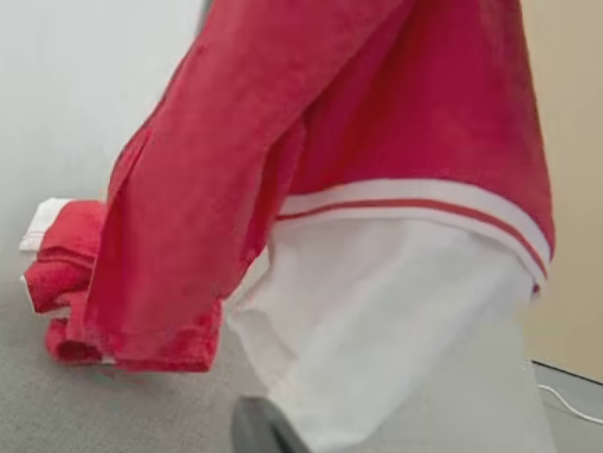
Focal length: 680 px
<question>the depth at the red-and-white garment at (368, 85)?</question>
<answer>33.0 centimetres</answer>
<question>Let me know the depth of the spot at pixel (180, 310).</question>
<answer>35.9 centimetres</answer>
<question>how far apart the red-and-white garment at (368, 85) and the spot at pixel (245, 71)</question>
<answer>5.8 centimetres</answer>
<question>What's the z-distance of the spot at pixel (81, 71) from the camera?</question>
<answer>119.9 centimetres</answer>
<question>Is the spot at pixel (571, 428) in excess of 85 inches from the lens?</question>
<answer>no</answer>
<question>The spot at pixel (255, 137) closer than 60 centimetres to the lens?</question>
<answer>yes</answer>
